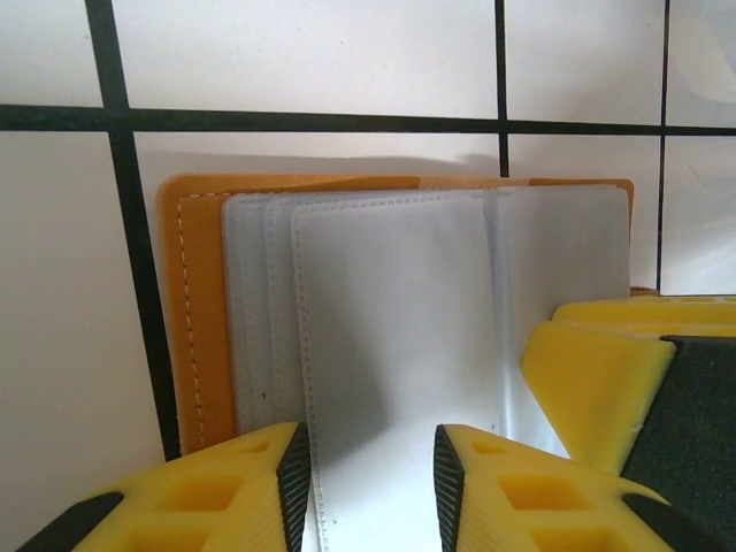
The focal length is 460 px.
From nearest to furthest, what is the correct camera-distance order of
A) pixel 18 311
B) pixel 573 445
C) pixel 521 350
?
pixel 18 311
pixel 573 445
pixel 521 350

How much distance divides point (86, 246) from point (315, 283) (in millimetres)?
40

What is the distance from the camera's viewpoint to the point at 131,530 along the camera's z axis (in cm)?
5.6

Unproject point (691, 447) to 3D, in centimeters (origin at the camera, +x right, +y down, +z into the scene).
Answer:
(6.0, 3.1, 8.3)

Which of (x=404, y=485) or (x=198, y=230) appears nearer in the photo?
(x=198, y=230)

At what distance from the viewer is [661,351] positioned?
0.277 feet

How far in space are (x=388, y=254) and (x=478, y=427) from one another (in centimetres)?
5.4

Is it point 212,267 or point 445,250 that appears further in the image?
point 445,250

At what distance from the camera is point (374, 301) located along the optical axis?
0.319 ft

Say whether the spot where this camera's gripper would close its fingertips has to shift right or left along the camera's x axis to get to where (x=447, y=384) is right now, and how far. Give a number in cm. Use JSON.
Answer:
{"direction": "right", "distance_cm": 1.9}

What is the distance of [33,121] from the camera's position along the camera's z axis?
7.1 cm

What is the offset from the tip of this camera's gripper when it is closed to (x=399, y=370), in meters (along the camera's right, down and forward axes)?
(0.006, -0.013, 0.009)

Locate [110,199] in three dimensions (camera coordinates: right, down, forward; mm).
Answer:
(-44, -14, 78)

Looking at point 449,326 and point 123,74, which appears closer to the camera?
point 123,74

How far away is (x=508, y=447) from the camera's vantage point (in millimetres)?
77

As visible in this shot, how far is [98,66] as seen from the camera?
7.5 cm

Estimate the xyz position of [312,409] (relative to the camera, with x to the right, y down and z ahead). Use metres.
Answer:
(-0.011, 0.026, 0.091)

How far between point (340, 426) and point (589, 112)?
0.133 m

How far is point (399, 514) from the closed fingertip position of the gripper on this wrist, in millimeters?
25

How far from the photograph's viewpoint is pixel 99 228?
0.077 meters

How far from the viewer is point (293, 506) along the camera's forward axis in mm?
79

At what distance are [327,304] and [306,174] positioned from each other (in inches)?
1.14

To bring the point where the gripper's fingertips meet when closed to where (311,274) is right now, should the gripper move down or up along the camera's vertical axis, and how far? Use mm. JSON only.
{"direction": "up", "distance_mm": 35}

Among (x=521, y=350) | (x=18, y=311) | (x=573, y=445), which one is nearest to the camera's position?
(x=18, y=311)

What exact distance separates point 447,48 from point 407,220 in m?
0.050

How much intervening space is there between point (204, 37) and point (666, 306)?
13.2 centimetres

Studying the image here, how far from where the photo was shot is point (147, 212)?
0.267 ft
